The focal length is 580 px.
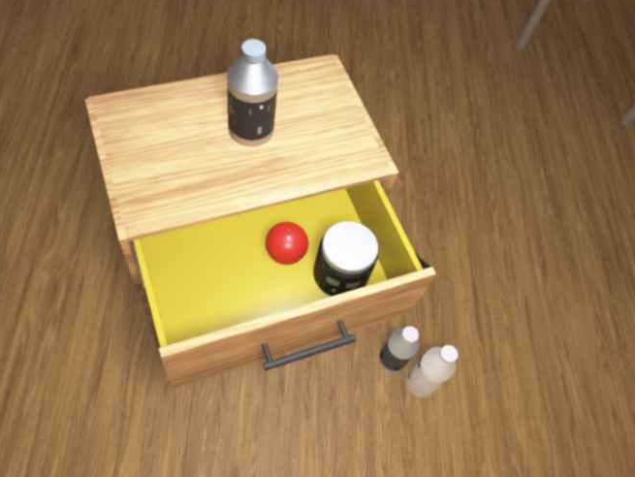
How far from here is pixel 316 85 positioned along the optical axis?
0.924m

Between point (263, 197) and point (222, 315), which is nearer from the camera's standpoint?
point (263, 197)

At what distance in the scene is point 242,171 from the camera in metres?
0.823

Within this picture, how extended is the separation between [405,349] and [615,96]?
3.680ft

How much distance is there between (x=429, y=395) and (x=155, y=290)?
60.9cm

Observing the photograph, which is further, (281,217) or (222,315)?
(281,217)

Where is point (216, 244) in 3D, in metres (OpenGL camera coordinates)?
(-0.163, -0.010, -0.931)

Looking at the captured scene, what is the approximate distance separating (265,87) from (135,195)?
22.8 centimetres

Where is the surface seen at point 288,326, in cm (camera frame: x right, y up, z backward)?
(-3.8, -11.5, -75.7)

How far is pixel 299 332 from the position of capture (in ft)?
2.604

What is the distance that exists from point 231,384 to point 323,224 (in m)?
0.399

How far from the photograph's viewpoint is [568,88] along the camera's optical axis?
5.556ft

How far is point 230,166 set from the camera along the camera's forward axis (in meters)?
0.825

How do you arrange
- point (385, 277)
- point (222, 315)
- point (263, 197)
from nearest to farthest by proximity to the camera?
point (263, 197) < point (222, 315) < point (385, 277)

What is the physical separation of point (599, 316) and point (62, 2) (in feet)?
5.326

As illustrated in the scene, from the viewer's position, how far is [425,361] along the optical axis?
3.537 feet

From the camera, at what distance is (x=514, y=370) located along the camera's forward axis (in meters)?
1.232

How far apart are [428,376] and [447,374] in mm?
38

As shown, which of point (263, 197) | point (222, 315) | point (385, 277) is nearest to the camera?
point (263, 197)

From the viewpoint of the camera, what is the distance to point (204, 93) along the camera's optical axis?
887 mm

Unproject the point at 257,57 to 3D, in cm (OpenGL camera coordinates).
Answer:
(-7.6, 22.7, -72.6)

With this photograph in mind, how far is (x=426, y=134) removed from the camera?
5.041 ft
